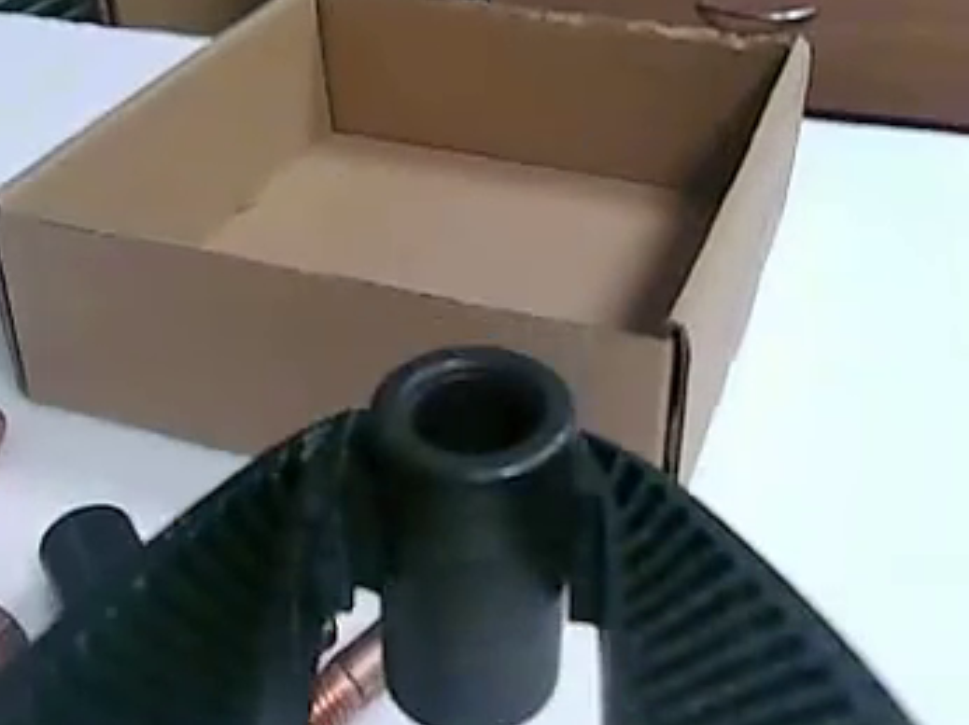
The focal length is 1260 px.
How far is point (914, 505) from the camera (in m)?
0.272
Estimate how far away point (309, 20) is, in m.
0.390
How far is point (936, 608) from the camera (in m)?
0.246
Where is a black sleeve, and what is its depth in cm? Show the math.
Location: (474, 580)
Endpoints: (385, 543), (572, 543)
Size in pixels = 572 − 385 = 187 px
Physical size ≈ 1.8 cm
Distance = focal length × physical size / size in pixels = 1260 × 1.8 / 187 = 12.1 cm
